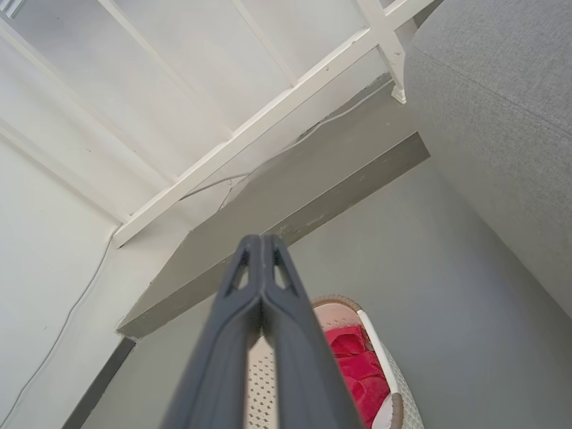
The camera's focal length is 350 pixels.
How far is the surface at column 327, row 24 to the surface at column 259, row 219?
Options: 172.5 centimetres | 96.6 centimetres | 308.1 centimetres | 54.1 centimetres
54.1 centimetres

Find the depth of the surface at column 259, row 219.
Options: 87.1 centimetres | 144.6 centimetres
87.1 centimetres

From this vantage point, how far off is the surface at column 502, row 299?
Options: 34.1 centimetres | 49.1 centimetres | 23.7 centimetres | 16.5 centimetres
49.1 centimetres

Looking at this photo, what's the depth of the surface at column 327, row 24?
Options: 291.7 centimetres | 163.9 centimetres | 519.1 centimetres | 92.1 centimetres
92.1 centimetres

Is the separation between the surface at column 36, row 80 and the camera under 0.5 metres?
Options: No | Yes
No

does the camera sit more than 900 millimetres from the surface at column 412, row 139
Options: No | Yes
No

